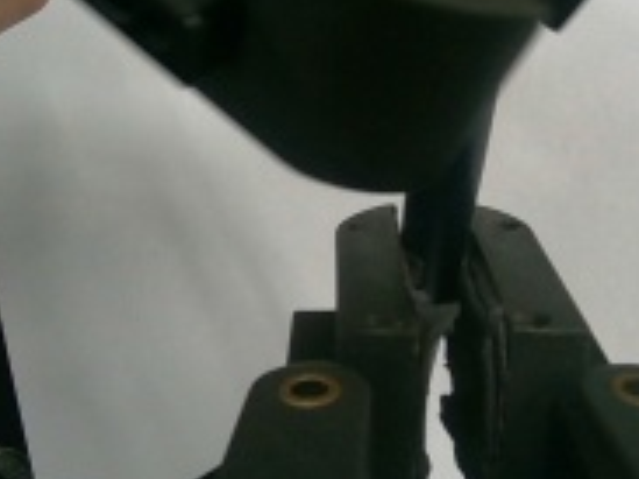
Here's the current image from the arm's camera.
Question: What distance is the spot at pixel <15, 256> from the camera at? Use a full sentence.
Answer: The z-distance from the camera to the spot at pixel <15, 256> is 25.4 cm.

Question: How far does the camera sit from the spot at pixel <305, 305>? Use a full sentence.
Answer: The spot at pixel <305, 305> lies at roughly 22.1 cm from the camera.

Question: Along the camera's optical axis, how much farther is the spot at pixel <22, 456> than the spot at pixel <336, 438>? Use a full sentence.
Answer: Along the optical axis, the spot at pixel <22, 456> lies beyond the spot at pixel <336, 438> by 18.8 cm.

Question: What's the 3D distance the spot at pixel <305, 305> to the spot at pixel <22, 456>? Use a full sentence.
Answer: As the crow flies, the spot at pixel <305, 305> to the spot at pixel <22, 456> is 11.2 cm.

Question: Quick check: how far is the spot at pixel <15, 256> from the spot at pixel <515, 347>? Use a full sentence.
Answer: Going straight from the spot at pixel <15, 256> to the spot at pixel <515, 347> covers 21.5 cm.

